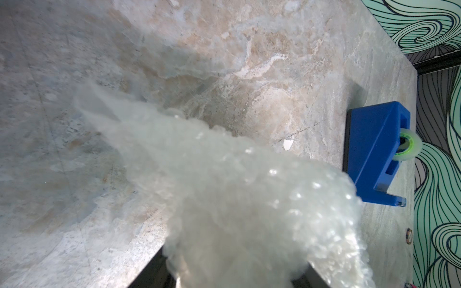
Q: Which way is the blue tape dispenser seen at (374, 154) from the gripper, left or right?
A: My answer: right.
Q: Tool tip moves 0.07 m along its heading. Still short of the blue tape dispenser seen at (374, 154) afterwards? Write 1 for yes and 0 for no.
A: 1
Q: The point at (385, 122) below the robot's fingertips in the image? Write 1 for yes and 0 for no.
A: 0.
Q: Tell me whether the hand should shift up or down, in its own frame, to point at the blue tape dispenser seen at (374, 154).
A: Shift down.
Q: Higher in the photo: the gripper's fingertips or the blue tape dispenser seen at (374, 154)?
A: The blue tape dispenser seen at (374, 154) is higher in the photo.
